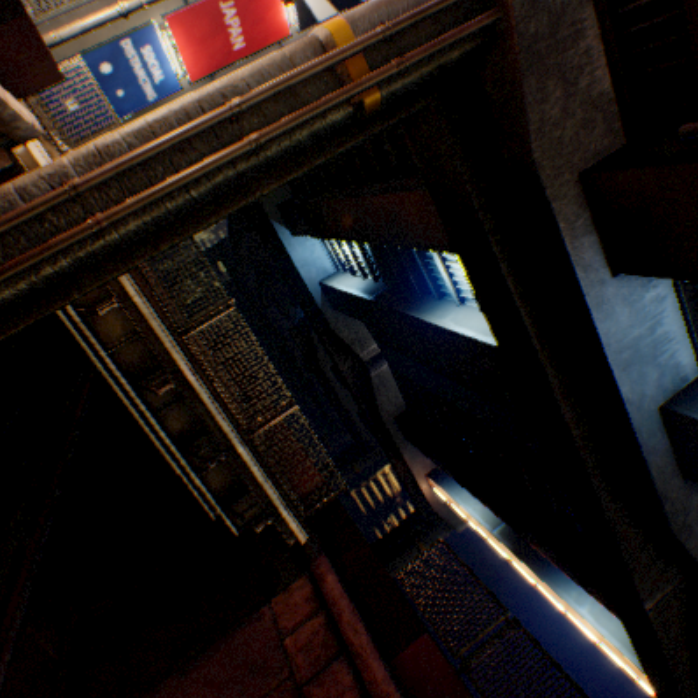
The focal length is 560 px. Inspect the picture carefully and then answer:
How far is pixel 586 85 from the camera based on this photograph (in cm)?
966

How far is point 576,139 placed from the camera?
983 centimetres

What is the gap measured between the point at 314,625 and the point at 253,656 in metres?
1.34

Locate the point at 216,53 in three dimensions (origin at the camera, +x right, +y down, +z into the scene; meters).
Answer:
(-4.75, -10.73, 20.10)

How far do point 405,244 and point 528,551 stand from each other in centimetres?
2080

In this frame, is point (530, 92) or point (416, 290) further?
point (416, 290)

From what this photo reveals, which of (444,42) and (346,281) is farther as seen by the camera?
(346,281)

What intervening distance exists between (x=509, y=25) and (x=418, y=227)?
8739 millimetres

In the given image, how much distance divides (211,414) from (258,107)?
6.16 m

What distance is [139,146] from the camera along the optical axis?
8.17 metres

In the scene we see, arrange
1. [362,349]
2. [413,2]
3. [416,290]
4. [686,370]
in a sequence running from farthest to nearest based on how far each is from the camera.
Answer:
[362,349] > [416,290] > [686,370] > [413,2]

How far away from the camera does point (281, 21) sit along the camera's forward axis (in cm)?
2056

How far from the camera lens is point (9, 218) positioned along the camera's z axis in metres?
7.56

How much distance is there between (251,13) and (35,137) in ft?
44.2

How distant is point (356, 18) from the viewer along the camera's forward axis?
8.68m

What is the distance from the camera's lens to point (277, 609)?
11672 mm

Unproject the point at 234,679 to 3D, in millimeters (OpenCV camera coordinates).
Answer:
(-2094, 6097, 10749)

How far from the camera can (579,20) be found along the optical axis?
9.34 meters

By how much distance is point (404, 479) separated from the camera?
141ft

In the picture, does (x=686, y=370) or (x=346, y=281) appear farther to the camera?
(x=346, y=281)

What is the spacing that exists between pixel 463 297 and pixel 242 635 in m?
14.4

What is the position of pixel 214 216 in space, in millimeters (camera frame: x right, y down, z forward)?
(-2240, -2249, 9479)

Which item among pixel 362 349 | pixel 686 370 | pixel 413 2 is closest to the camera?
pixel 413 2
